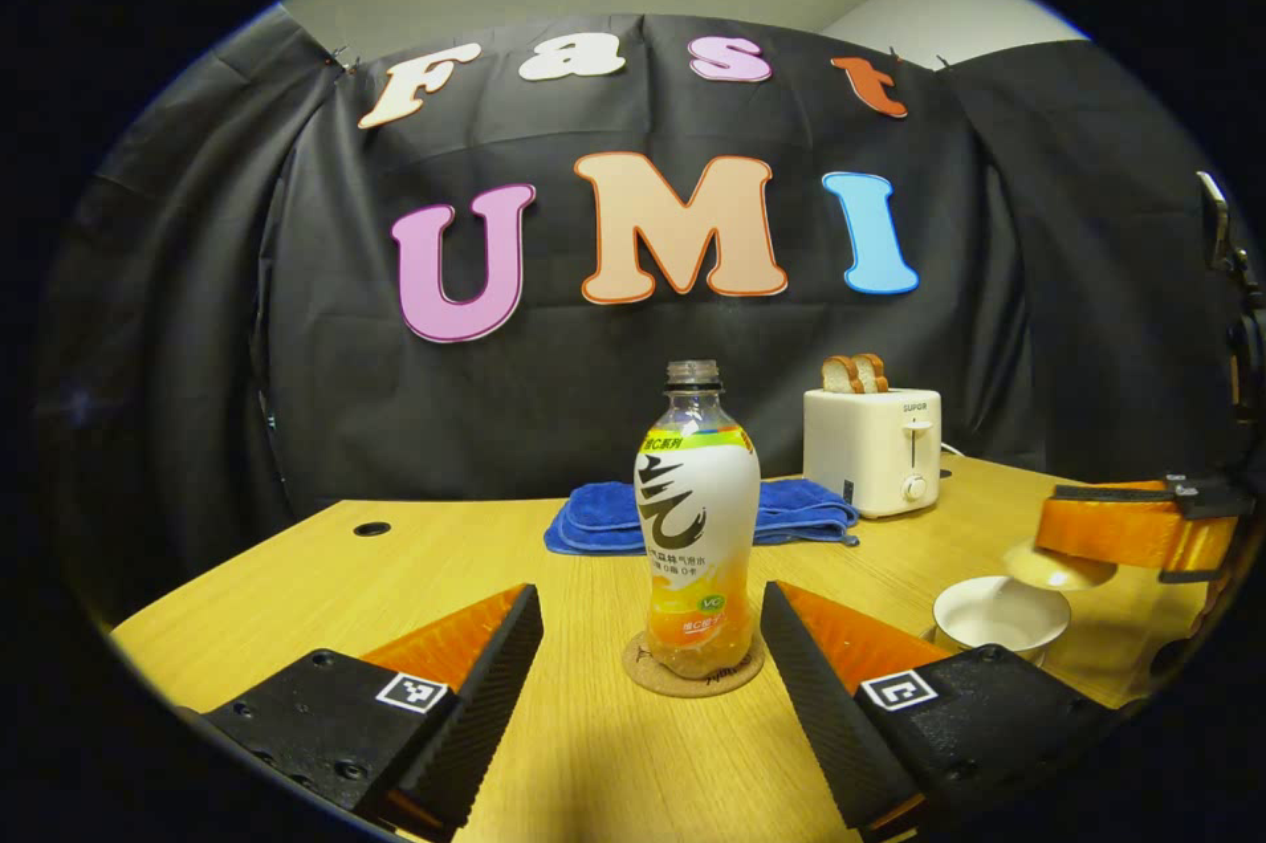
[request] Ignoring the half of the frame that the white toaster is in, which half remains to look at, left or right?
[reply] Left.
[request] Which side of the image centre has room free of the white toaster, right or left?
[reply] Left.
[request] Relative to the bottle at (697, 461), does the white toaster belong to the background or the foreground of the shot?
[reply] The background.
